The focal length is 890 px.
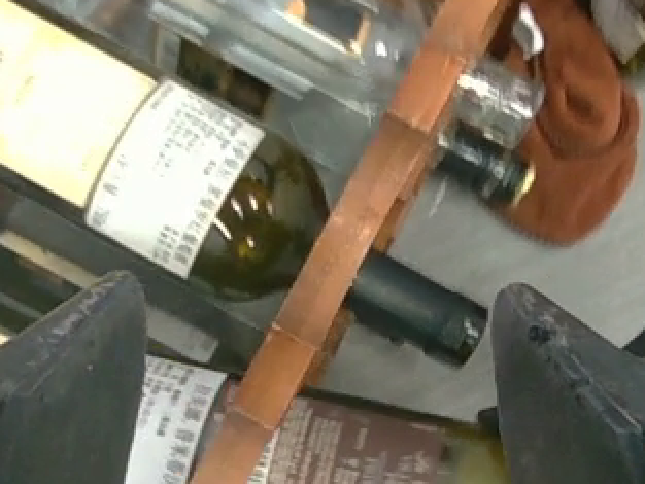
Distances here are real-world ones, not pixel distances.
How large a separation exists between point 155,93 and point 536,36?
222mm

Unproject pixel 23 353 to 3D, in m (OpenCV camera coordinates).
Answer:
(-0.036, 0.013, 0.107)

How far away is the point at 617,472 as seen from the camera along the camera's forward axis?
0.08 m

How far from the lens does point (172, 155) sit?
335 mm

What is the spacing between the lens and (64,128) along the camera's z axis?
0.33 meters

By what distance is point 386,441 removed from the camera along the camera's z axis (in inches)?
11.89

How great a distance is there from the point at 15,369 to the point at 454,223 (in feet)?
1.42

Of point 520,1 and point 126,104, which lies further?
point 520,1

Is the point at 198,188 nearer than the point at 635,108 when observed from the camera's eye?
Yes

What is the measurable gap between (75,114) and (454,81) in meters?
0.15

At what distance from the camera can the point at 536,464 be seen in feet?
0.37

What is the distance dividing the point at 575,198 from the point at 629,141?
46mm

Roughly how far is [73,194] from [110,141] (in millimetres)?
27

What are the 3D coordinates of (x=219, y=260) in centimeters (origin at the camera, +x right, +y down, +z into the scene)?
(-4.0, 0.7, 34.6)

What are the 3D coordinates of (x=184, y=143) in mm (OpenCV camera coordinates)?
(-52, -38, 337)

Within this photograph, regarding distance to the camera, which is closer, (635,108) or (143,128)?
(143,128)

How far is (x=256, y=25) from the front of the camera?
0.38 meters

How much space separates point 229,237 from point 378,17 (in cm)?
11.1

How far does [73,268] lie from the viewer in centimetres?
45.9

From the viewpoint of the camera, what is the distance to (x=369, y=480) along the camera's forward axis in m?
0.29

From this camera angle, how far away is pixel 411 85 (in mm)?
262

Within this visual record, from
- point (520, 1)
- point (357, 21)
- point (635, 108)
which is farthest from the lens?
point (635, 108)

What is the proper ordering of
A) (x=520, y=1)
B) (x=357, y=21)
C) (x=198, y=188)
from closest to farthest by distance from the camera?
(x=198, y=188) < (x=357, y=21) < (x=520, y=1)
